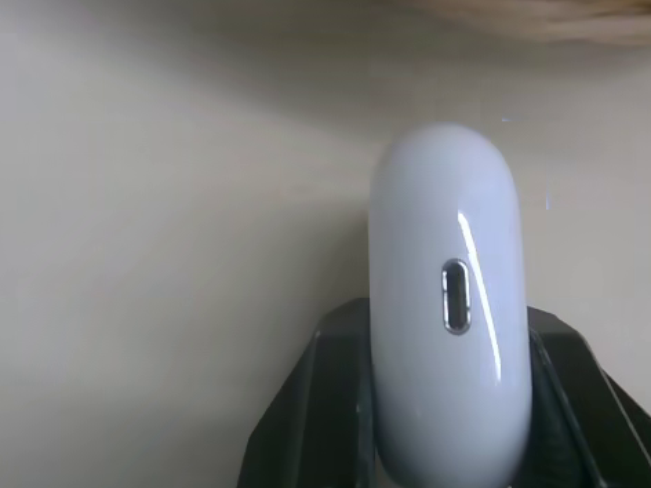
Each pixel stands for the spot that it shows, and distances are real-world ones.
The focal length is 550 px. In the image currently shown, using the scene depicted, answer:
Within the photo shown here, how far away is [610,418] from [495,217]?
29 millimetres

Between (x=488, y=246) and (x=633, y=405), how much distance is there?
0.027 meters

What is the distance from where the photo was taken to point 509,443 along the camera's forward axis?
0.064 meters

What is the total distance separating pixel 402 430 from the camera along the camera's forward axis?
0.218 ft

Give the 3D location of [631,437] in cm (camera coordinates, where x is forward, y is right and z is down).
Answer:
(5.7, 3.4, 2.2)

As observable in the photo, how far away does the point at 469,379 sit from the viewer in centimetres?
6.4

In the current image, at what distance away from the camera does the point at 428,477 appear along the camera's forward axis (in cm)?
6.5

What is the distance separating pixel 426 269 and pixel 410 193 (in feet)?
0.037

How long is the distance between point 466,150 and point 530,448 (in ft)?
0.137

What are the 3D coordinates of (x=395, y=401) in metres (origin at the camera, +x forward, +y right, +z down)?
(0.067, 0.009, 0.020)

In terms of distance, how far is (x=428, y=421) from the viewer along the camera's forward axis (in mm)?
64

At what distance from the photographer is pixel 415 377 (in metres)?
0.066

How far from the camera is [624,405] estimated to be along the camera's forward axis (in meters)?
0.062

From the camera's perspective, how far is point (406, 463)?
0.066 metres

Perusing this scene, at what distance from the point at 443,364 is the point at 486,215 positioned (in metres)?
0.021

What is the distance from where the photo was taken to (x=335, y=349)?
73mm

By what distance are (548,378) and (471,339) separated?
0.038 ft

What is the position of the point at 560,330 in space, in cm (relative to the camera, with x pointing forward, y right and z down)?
(7.4, 3.3, 1.2)
